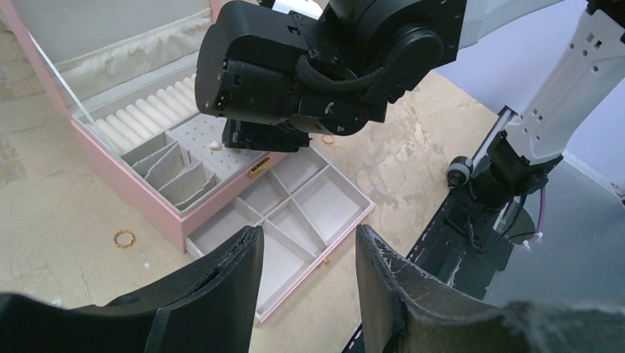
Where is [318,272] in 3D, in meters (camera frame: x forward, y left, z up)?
(0.443, -0.008, -0.120)

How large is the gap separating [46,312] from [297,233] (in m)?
0.422

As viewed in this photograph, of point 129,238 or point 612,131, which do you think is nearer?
point 129,238

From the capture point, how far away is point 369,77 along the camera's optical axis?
21.0 centimetres

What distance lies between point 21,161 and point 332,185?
0.385m

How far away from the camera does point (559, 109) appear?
1.267 ft

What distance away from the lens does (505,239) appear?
0.541 meters

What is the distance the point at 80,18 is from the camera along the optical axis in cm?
36.1

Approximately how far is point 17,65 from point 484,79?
833 millimetres

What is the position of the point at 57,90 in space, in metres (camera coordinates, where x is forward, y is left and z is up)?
(0.359, 0.254, 0.086)

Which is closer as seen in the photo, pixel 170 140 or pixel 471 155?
pixel 170 140

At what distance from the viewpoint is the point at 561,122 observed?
39.8 centimetres

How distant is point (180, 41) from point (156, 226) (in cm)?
24.0

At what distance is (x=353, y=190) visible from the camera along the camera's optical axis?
1.647 ft

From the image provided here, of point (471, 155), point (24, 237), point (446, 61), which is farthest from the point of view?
point (471, 155)

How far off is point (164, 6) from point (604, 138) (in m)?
0.806

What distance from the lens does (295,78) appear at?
8.68 inches

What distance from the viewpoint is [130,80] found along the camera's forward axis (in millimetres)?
436

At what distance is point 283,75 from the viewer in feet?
0.707

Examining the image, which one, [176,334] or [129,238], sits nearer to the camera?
[176,334]

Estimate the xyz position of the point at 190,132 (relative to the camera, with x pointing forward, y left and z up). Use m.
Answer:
(0.423, 0.144, 0.052)

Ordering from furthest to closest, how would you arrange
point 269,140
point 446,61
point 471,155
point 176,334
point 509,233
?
point 471,155
point 509,233
point 269,140
point 446,61
point 176,334

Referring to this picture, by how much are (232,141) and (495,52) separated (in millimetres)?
632
